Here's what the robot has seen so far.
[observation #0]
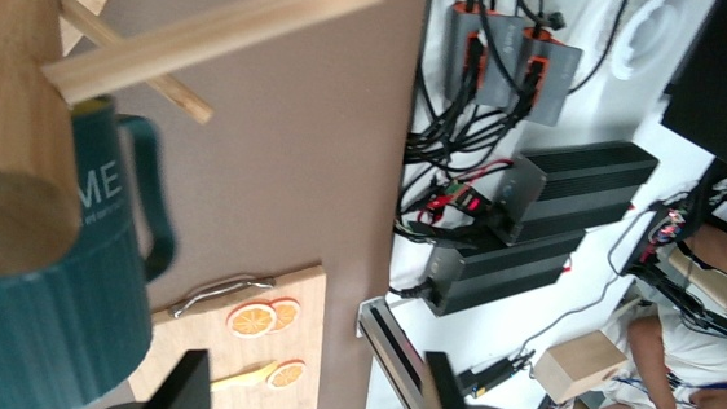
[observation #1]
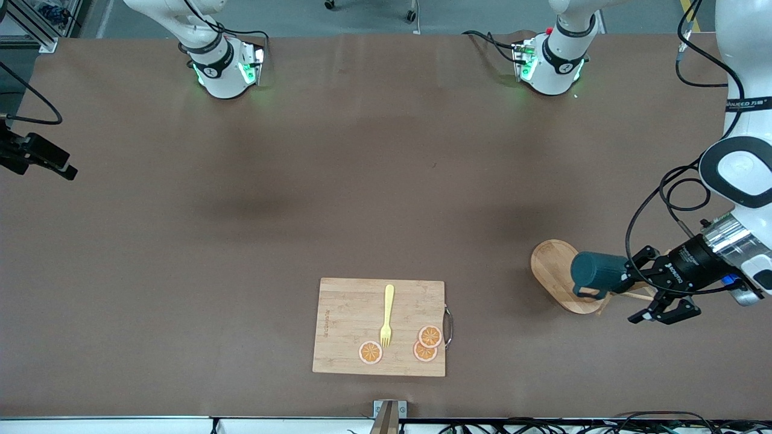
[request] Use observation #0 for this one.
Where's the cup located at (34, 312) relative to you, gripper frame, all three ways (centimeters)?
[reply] Left 8.1 centimeters, up 3.1 centimeters and back 1.6 centimeters
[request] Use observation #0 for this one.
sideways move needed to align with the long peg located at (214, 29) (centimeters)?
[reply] Left 1.9 centimeters
